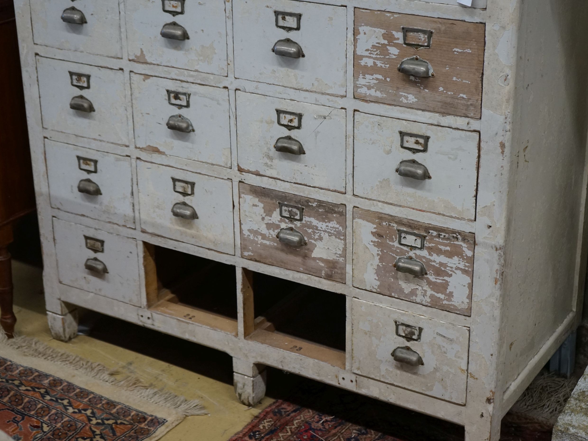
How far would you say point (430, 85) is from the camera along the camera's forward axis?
6.88 feet

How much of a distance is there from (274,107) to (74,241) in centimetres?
92

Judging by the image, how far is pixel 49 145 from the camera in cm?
282

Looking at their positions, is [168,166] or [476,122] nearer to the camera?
[476,122]

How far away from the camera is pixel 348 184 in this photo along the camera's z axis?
2304 mm

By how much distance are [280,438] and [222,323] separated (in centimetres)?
39

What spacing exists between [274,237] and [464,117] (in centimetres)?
67

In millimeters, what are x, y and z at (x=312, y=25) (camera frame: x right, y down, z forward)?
(44, -469, 2202)

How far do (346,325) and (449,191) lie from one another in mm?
506

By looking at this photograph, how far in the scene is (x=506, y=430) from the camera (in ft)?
8.57

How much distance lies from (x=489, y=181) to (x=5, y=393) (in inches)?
63.9

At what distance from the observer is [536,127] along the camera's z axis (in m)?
2.17

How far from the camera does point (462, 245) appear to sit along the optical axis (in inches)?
86.3

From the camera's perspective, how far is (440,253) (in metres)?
2.23

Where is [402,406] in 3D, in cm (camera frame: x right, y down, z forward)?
(29, 50, 245)

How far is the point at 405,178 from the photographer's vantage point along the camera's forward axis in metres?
2.21

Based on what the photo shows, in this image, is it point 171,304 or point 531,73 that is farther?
point 171,304

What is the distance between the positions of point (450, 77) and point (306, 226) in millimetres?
588

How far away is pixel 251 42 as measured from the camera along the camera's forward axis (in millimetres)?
2316

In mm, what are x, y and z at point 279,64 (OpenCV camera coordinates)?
(-35, -390, 2291)
